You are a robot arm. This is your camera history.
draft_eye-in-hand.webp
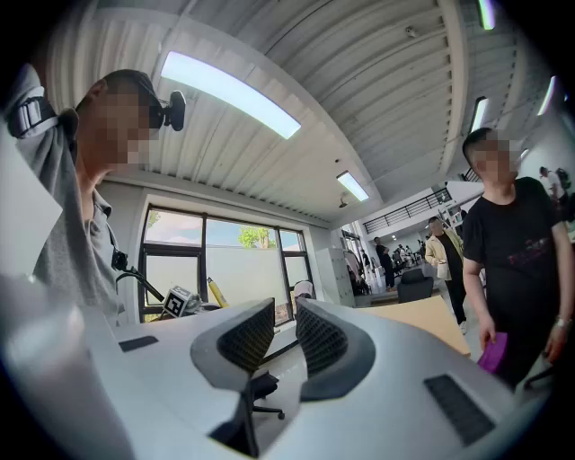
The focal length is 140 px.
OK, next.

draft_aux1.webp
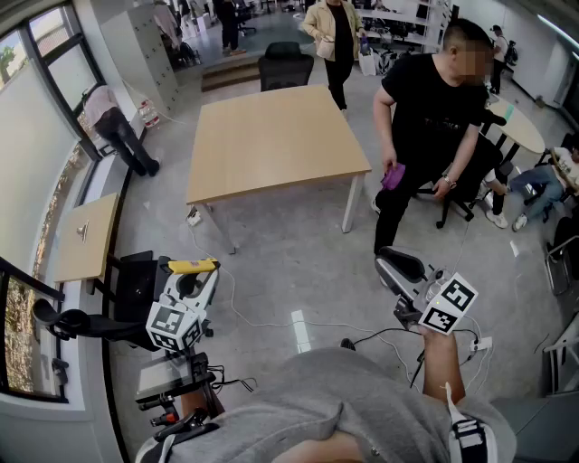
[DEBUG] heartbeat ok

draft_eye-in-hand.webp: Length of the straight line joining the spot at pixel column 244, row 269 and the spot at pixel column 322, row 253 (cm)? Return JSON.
{"value_cm": 194}
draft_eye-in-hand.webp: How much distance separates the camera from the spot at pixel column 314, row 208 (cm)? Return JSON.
{"value_cm": 351}
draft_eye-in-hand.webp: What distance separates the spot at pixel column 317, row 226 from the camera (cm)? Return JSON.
{"value_cm": 414}
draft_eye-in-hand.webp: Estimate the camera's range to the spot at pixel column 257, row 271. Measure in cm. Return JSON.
{"value_cm": 264}
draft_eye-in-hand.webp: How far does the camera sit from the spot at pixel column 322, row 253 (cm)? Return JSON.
{"value_cm": 336}
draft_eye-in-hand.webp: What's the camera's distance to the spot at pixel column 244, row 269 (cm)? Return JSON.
{"value_cm": 246}
